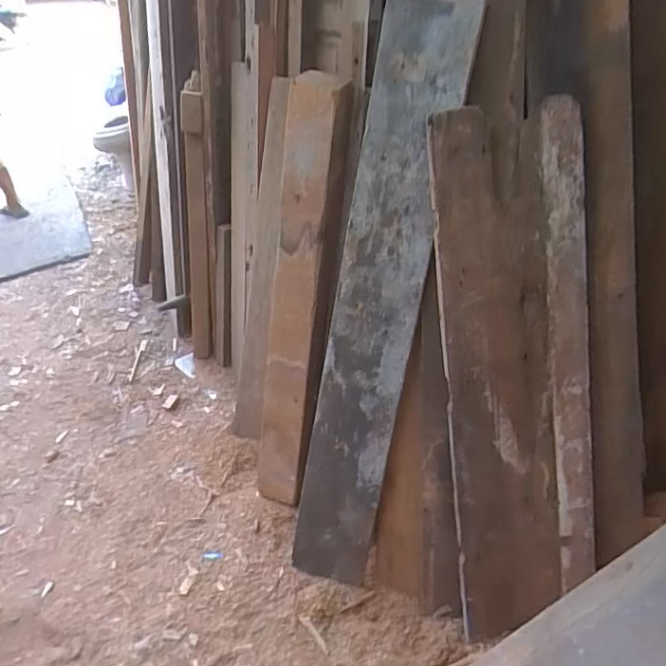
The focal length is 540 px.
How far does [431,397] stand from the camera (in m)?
1.14

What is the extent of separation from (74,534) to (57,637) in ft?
0.88

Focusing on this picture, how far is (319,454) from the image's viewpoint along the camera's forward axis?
48.93 inches

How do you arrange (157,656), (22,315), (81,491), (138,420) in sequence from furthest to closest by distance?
1. (22,315)
2. (138,420)
3. (81,491)
4. (157,656)

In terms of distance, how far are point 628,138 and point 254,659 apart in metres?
1.33

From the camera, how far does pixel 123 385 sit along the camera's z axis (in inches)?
72.94

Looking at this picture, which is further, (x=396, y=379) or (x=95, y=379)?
(x=95, y=379)

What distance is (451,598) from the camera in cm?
119.2

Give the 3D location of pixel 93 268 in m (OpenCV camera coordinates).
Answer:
(-1.090, -0.291, 2.456)

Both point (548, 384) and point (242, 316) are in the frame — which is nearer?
point (548, 384)

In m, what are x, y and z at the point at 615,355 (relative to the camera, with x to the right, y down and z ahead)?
(0.576, 0.046, 1.102)

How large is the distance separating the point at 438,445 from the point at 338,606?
17.98 inches

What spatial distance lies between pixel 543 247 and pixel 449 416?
1.250 ft

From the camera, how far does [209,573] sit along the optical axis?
1.33 meters

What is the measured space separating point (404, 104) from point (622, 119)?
1.415 ft

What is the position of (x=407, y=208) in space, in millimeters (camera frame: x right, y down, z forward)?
(152, -254, 1099)

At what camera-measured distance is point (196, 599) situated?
128.4 cm

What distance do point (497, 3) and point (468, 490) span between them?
0.97m

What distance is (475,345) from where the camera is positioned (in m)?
1.05

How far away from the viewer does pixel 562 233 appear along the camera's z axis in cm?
103.8

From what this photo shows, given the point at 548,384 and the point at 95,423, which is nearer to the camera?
the point at 548,384

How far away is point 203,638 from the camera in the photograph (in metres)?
1.21

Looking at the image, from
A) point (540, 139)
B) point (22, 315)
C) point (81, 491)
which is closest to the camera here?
point (540, 139)
